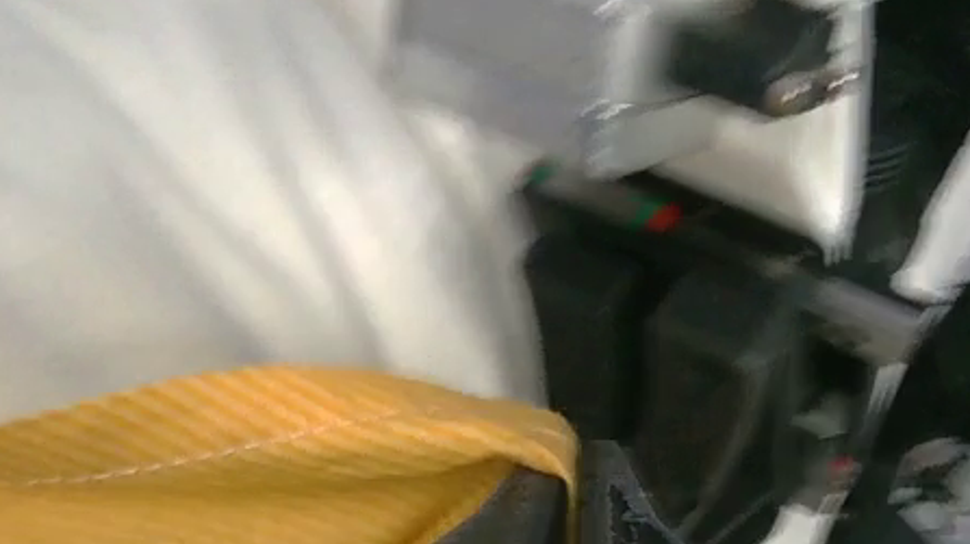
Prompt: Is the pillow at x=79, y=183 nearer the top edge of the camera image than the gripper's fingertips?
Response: Yes.

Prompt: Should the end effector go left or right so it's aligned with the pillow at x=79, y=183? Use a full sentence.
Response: For alignment with the pillow at x=79, y=183, the direction of travel is left.

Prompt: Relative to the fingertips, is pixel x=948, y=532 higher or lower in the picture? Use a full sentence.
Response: In the picture, pixel x=948, y=532 appears lower than the fingertips.

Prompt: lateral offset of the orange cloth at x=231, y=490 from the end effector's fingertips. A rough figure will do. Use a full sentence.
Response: Seen from the wrist camera, the orange cloth is offset from the fingertips by 5 centimeters to the left.

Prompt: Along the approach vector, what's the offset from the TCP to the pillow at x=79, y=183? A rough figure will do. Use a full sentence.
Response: Along the tool axis, the pillow at x=79, y=183 sits beyond the tool tip by 5 centimeters.

